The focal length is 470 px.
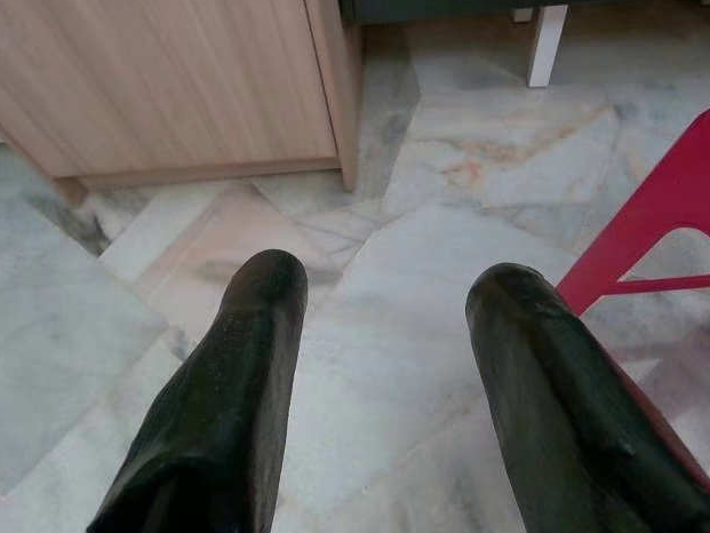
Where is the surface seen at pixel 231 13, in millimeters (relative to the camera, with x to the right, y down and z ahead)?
(-157, -322, 583)

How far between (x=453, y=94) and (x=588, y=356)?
1006mm

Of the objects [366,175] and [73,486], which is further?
[366,175]

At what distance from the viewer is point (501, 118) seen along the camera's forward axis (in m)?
0.924

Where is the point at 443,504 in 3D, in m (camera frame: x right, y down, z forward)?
(0.108, 0.294, 0.568)

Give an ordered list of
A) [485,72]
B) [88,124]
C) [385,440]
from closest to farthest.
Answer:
[385,440]
[88,124]
[485,72]

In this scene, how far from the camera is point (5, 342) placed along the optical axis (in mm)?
791

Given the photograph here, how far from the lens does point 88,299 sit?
0.814 m

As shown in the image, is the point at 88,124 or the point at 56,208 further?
the point at 56,208

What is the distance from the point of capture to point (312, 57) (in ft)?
2.077

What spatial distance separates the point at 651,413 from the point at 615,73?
3.616ft

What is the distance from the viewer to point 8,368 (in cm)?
76.1

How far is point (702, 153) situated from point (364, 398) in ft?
1.609

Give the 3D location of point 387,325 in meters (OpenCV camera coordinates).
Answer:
(0.048, 0.090, 0.709)

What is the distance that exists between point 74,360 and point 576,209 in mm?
871

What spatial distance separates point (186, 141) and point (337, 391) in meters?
0.482

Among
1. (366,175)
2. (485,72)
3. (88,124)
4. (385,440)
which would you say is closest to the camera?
(385,440)

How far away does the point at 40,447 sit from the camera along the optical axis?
67.8 cm

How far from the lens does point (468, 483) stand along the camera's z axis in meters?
0.576

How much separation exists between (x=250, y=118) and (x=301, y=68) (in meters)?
0.128

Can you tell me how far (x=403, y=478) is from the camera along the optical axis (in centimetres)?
58.9

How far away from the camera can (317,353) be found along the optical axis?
0.699 meters

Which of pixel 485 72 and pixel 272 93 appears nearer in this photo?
pixel 272 93
